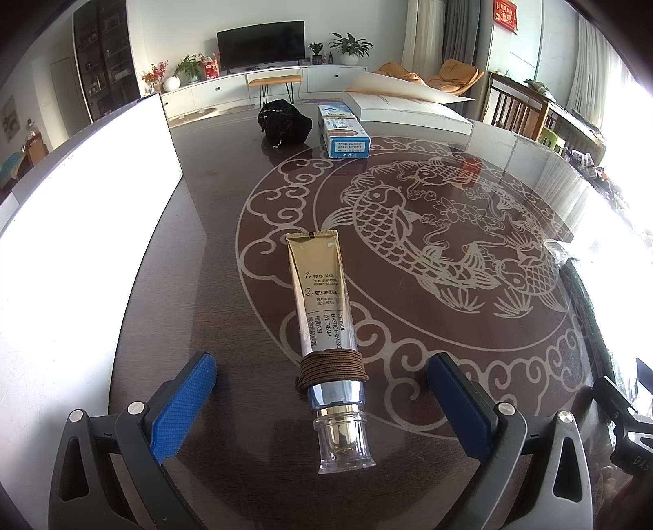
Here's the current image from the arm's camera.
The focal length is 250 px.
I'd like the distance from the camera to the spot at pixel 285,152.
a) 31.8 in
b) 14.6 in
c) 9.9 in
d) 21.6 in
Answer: c
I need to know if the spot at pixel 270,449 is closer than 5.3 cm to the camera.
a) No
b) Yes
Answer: a
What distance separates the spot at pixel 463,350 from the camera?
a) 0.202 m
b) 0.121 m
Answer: b
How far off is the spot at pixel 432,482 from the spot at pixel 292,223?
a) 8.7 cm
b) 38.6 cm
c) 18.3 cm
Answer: c
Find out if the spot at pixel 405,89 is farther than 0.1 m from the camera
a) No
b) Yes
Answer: b
